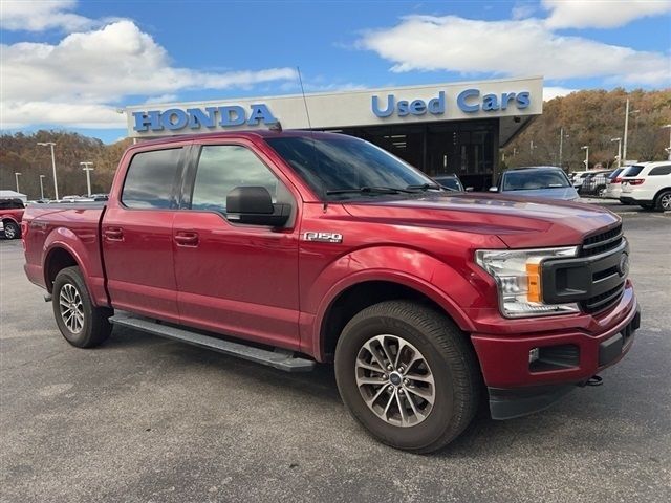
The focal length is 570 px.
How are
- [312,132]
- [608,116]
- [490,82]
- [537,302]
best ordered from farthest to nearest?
[608,116]
[490,82]
[312,132]
[537,302]

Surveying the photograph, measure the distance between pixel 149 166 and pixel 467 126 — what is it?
887 inches

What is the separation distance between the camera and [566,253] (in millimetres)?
2859

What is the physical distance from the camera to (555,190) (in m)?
12.3

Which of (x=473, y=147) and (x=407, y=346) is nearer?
(x=407, y=346)

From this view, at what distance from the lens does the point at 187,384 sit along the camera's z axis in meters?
4.54

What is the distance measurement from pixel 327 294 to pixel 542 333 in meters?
1.23

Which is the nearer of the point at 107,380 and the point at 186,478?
the point at 186,478

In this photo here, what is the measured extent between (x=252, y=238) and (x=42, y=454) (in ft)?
6.00

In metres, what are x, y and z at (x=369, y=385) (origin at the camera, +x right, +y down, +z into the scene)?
(0.20, 0.79, 3.38)

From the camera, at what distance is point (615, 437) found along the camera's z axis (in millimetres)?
3318

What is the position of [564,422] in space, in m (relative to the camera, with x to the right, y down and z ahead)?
(1.43, 1.07, 3.54)

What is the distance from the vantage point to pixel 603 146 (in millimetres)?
77938

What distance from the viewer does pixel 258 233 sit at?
3742mm

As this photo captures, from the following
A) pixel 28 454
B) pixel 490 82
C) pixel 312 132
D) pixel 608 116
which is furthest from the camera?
pixel 608 116

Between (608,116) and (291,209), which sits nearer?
(291,209)

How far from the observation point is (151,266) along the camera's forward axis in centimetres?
457

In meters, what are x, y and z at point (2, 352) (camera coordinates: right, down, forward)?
(-3.33, 1.01, 5.69)

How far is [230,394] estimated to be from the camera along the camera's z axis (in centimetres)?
426

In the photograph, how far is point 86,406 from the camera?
4.18 metres

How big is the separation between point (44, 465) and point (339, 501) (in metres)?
1.78

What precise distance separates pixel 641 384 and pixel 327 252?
2546 mm

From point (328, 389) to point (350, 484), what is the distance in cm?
136
